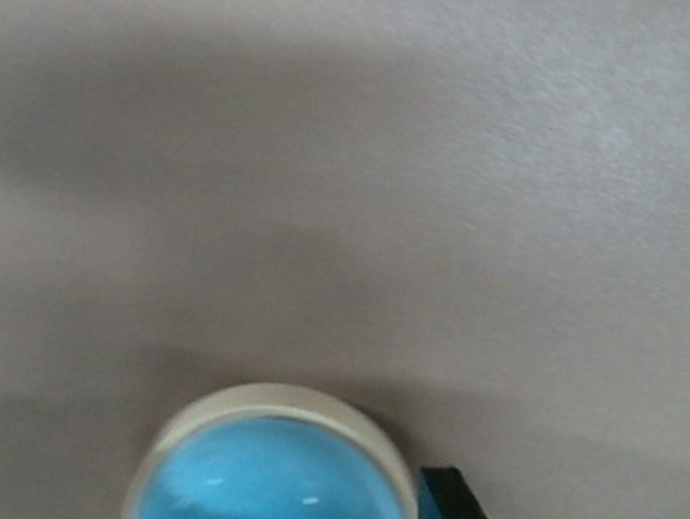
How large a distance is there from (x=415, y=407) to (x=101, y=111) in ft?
0.310

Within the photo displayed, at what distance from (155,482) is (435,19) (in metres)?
0.112

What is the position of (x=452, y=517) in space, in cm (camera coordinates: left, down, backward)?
(-1.7, 4.1, -13.6)

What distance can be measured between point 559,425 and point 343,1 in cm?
10.2

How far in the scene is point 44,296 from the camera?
17.8 cm

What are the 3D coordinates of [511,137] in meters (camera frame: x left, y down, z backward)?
(-0.034, -0.026, -0.173)

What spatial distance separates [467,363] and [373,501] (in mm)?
37

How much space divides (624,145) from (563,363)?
0.156ft

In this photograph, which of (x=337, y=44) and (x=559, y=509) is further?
(x=559, y=509)

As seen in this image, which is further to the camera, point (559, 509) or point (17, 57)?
point (559, 509)

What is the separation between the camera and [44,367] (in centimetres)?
18.1

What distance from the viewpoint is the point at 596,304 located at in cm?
18.0

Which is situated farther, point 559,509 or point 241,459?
point 559,509

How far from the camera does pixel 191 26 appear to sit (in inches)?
6.59

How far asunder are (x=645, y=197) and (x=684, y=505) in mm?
67

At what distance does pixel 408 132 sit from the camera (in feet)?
0.566

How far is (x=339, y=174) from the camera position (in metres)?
0.174

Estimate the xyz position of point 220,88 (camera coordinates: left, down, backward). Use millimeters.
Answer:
(27, -37, -170)

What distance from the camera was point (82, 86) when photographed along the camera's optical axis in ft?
0.555

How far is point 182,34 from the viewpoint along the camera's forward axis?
168mm

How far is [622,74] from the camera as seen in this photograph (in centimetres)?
17.1
